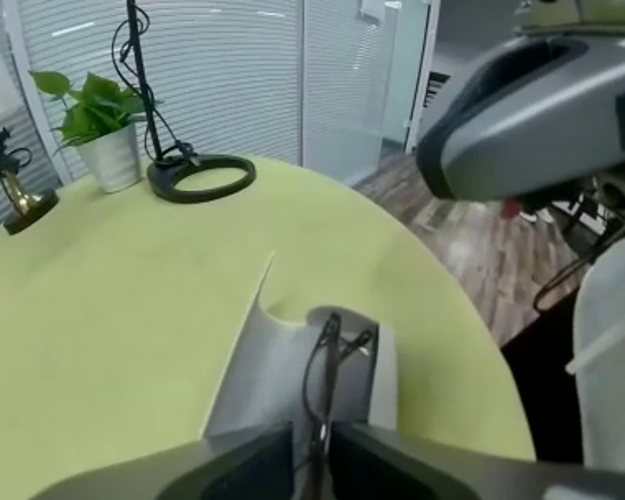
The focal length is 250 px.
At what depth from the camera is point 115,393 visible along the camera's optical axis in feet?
0.39

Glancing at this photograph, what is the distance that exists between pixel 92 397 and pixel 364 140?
6.877 ft

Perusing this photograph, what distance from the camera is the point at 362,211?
30.0 cm

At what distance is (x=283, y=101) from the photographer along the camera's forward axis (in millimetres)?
1147

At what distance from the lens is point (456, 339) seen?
0.533 feet

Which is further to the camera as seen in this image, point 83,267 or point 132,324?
point 83,267

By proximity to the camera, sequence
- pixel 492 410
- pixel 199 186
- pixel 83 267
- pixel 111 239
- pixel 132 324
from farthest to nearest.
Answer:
pixel 199 186, pixel 111 239, pixel 83 267, pixel 132 324, pixel 492 410

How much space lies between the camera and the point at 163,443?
3.89 inches

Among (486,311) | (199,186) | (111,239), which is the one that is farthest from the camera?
(486,311)

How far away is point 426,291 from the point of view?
0.20 m

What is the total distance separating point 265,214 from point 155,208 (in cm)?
16.0

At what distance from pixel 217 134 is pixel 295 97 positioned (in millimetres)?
483

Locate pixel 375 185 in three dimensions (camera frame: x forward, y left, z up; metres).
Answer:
(1.990, -0.504, 0.529)

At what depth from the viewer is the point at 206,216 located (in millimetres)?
286

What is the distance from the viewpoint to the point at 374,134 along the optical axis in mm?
1992

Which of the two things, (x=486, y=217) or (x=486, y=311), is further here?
(x=486, y=217)

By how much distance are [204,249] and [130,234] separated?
0.12m

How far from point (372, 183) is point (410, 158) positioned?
0.93 m

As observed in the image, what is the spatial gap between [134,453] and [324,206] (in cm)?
29.6

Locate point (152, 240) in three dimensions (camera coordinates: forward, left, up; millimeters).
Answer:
(249, 177, 16)

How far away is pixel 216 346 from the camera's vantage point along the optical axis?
153mm

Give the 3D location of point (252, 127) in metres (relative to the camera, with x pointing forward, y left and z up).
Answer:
(1.061, 0.257, 0.548)
